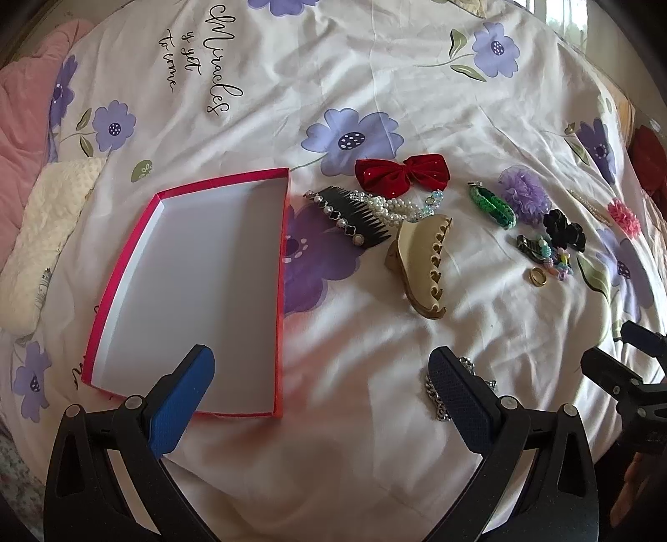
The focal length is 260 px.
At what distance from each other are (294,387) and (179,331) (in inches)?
4.88

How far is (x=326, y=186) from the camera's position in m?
0.335

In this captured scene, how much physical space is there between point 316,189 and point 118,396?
1.104 ft

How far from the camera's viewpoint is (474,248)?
0.233 m

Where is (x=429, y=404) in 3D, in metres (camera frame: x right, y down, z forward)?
(0.076, 0.092, 0.154)

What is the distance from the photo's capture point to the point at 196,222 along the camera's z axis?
0.301 m

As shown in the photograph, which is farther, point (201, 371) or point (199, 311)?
point (199, 311)

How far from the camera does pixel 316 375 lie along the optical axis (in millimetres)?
186

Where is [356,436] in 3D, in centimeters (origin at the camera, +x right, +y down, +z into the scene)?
(2.2, 10.4, 14.0)

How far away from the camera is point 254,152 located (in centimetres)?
35.9

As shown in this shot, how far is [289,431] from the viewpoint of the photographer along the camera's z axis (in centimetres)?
15.3

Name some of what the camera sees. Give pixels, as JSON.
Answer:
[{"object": "box", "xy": [279, 234]}]

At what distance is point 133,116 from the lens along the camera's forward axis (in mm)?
379

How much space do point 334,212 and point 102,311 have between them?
0.928 feet

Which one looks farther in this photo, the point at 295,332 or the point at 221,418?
the point at 295,332

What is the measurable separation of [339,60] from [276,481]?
597 mm

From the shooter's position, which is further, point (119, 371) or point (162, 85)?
point (162, 85)

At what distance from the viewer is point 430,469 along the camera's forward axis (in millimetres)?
117
